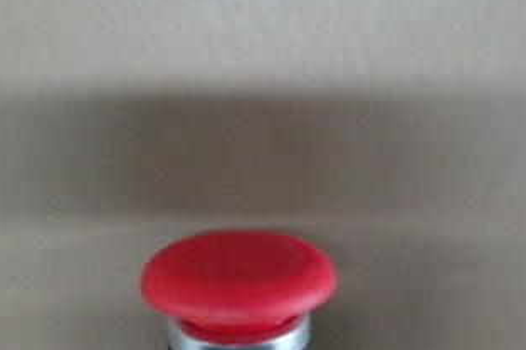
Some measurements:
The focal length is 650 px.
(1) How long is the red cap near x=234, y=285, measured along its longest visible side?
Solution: 39 mm
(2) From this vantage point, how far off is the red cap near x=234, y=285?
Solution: 127 mm
